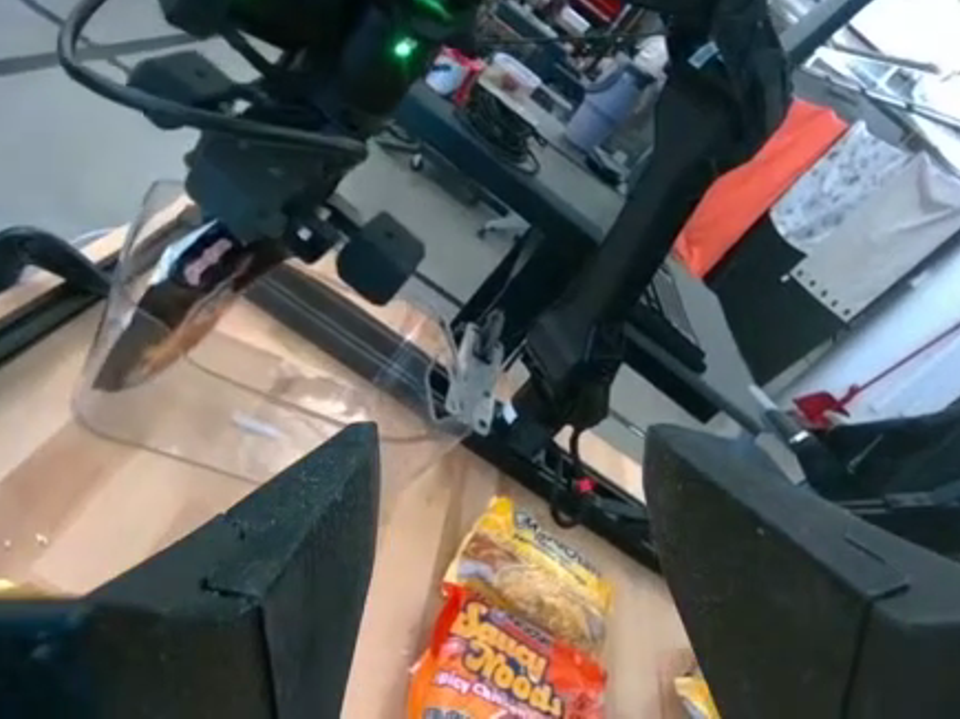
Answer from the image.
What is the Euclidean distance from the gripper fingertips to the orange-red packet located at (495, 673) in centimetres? 38.3 centimeters
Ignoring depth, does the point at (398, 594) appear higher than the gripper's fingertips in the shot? no
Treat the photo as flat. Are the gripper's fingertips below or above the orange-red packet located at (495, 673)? above
